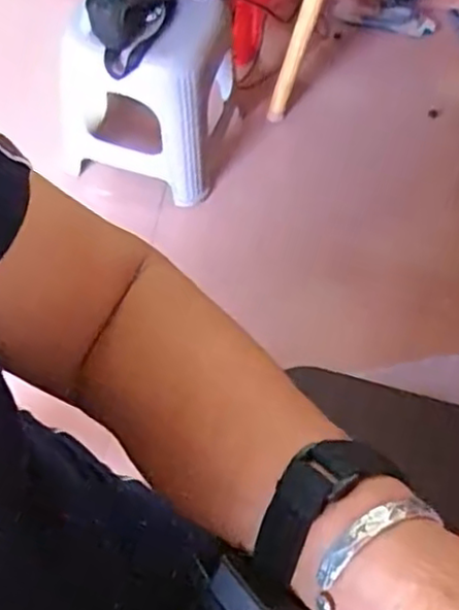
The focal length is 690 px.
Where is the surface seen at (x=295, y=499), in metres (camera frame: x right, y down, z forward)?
(0.024, 0.071, 0.252)

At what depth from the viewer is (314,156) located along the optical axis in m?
1.836

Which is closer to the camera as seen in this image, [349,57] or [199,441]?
[199,441]

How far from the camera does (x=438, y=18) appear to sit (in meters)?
1.642

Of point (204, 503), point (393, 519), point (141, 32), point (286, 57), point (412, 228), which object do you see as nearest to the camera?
point (393, 519)

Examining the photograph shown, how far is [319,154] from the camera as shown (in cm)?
182.7

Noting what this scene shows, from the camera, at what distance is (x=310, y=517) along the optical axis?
247 millimetres

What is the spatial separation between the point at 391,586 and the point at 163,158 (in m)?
1.150

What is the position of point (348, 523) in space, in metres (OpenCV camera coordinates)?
(0.041, 0.076, 0.238)

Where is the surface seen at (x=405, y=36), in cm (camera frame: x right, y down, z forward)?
(43.6, -66.4, 172.1)

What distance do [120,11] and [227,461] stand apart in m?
1.013

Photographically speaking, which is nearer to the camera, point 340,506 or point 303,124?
point 340,506

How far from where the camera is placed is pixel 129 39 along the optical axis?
1133mm

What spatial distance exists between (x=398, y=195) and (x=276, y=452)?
1.581 meters

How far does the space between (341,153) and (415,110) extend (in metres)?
0.225

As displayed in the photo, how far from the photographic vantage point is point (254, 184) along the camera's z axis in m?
1.952

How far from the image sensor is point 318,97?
1.744 m

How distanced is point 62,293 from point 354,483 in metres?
0.156

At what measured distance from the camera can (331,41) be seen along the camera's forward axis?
1630 mm

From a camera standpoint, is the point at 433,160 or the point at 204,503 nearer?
the point at 204,503

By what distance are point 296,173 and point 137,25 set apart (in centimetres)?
82.6

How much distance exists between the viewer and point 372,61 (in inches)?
64.03

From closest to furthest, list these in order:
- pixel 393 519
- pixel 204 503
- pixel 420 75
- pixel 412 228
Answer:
1. pixel 393 519
2. pixel 204 503
3. pixel 420 75
4. pixel 412 228
